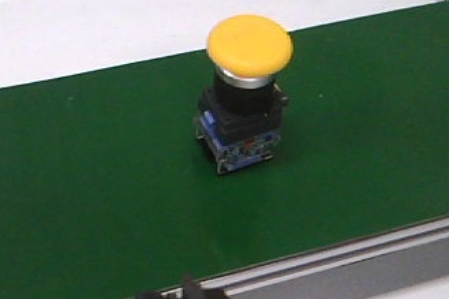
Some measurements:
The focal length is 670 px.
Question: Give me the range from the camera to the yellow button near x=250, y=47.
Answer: approximately 286 mm

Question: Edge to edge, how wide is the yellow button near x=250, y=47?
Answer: approximately 36 mm

